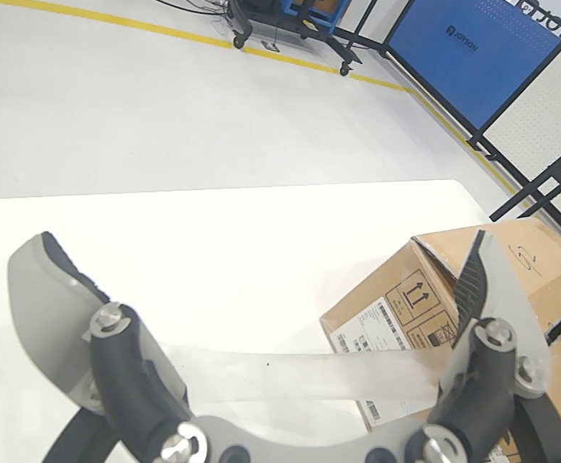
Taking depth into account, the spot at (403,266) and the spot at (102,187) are 117 cm apart.
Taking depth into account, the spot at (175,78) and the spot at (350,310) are 176 cm apart.
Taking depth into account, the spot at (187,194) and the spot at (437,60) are 362 cm apart.
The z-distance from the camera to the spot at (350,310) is 36 cm.
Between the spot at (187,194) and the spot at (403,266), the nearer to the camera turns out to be the spot at (403,266).
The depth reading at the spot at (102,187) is 121 cm.
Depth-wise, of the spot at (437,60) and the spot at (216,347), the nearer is the spot at (216,347).
